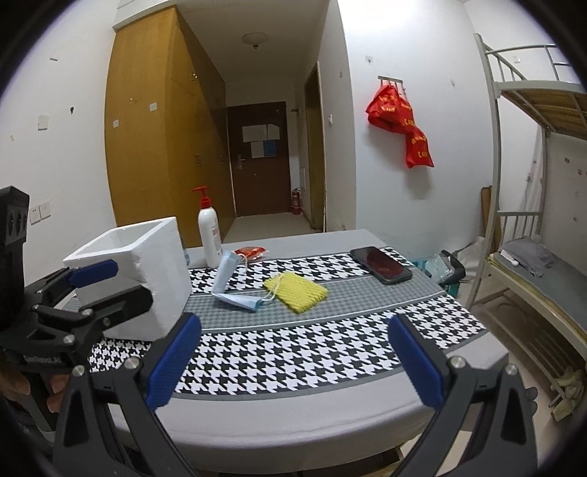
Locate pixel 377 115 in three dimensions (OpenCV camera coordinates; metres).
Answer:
(0.515, -0.828, 1.142)

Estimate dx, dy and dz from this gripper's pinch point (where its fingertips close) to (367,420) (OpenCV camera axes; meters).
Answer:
(0.076, 0.143, 0.048)

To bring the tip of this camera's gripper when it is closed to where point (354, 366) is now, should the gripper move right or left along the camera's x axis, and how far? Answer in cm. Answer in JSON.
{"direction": "right", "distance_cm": 7.6}

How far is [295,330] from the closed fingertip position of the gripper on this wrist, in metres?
0.215

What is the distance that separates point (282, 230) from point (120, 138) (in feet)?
7.825

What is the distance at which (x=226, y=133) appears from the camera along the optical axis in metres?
3.335

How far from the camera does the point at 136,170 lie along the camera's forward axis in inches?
50.26

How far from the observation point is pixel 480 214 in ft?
5.237

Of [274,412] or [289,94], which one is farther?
[289,94]

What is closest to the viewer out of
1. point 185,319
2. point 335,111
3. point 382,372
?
point 185,319

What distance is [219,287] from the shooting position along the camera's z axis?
0.400 m

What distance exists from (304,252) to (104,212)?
161.7 cm

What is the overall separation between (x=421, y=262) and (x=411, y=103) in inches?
49.11

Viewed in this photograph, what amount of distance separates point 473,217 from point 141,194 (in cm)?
281.8

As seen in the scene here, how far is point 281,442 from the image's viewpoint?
0.163 m

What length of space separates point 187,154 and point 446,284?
7.645ft

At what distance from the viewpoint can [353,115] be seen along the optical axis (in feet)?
4.035

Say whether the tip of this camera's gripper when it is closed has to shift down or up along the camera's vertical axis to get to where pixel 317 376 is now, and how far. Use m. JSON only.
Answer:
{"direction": "down", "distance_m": 0.119}

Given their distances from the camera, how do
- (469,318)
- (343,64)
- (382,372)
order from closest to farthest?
(382,372)
(469,318)
(343,64)

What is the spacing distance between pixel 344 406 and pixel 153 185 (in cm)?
169.1

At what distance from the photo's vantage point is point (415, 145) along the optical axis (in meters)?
1.238

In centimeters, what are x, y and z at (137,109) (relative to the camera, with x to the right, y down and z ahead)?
(-113.4, -101.5, 109.4)

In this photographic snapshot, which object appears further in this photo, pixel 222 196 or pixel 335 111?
pixel 222 196

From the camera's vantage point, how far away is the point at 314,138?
8.622ft

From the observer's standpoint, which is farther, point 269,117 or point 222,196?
point 269,117

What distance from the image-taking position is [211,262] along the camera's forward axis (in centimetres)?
52.6

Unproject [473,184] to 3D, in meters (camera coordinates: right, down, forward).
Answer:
(1.614, -0.590, 1.474)
